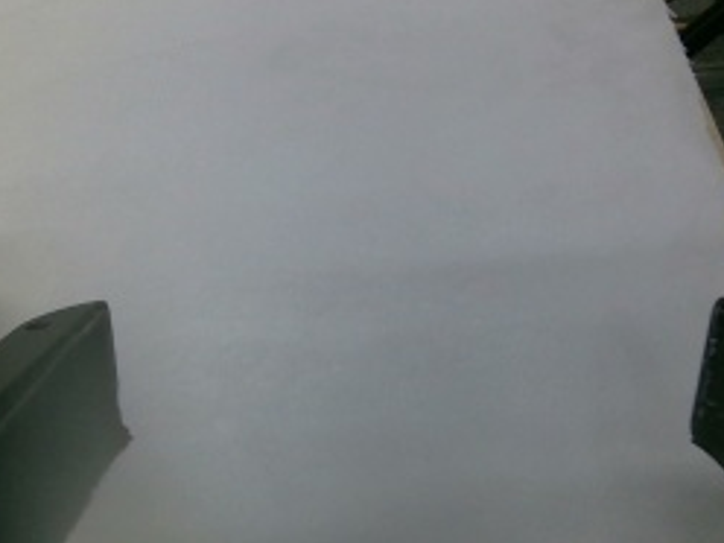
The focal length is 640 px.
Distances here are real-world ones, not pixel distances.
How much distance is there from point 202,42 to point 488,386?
19.0cm

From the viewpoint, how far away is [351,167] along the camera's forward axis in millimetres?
187

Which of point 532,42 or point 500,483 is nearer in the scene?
point 500,483

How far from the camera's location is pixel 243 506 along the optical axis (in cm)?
12.5

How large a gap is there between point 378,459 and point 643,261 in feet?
0.253

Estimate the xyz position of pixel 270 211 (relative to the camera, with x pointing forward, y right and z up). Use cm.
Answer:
(18.0, -2.6, 1.7)

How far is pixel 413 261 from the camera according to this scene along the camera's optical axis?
160mm

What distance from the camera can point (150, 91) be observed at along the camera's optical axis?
9.28 inches

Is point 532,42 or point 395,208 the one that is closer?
point 395,208

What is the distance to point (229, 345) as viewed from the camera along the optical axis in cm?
15.2

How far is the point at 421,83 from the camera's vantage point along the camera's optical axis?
0.210 meters

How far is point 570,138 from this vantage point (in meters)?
0.180

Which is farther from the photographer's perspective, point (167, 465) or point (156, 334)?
point (156, 334)

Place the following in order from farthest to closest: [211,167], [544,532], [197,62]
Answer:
[197,62], [211,167], [544,532]

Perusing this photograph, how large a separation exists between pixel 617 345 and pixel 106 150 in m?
0.172

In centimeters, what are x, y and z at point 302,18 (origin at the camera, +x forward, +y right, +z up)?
(25.2, -2.4, 10.0)

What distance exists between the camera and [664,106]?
183mm

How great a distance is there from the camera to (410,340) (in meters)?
0.145

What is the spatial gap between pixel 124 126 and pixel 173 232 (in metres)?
0.064

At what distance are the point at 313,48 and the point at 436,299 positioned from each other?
128 mm

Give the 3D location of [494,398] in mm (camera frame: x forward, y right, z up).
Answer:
(132, 28, -26)

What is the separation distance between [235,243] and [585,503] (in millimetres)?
108

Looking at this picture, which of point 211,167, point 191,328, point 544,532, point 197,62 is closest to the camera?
point 544,532
